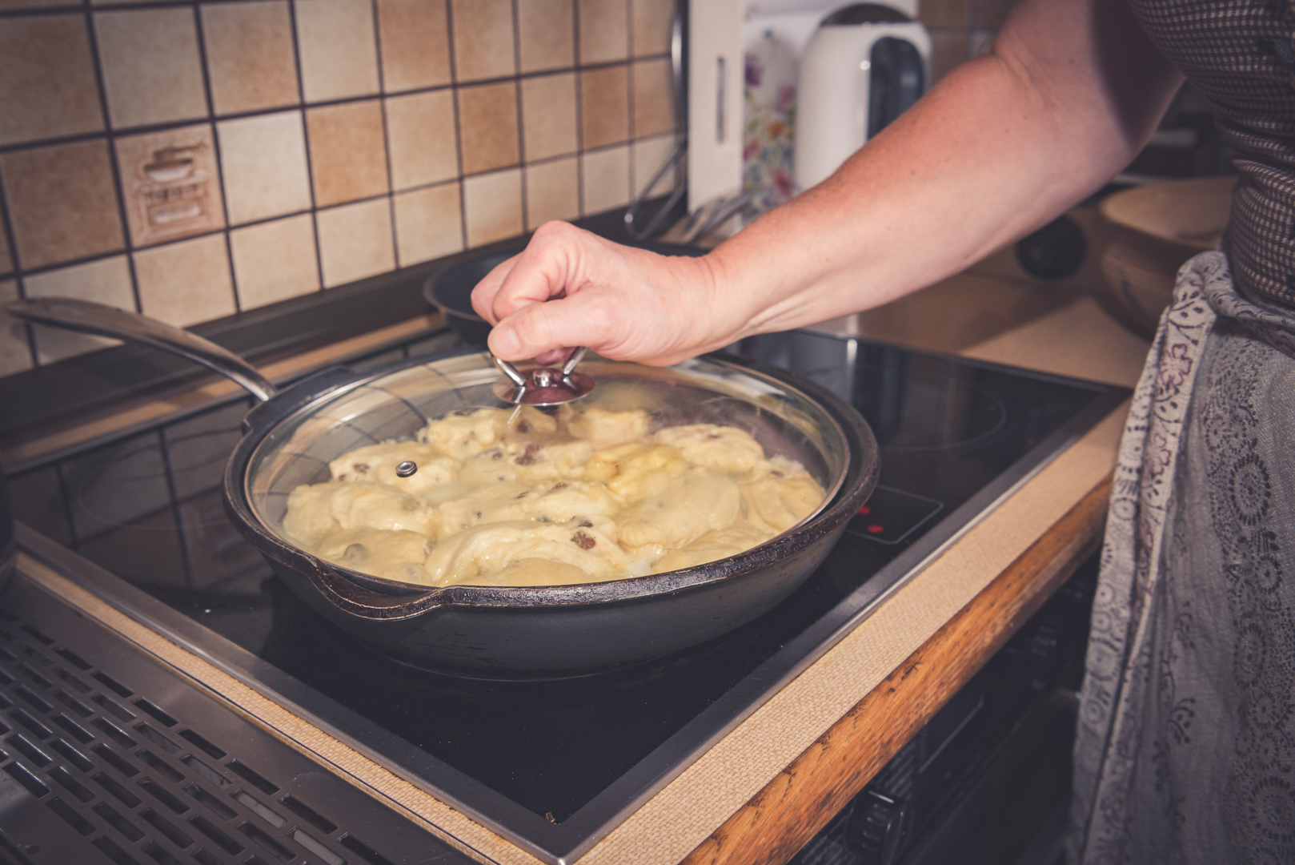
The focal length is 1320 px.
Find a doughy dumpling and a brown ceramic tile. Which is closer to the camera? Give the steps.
Doughy dumpling: pixel (355, 510), depth ~ 70.0 cm
Brown ceramic tile: pixel (170, 184), depth ~ 93.2 cm
Comparison: 70.0 < 93.2
Answer: doughy dumpling
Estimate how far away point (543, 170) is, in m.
1.208
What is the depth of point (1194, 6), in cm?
65.9
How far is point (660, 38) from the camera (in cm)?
130.5
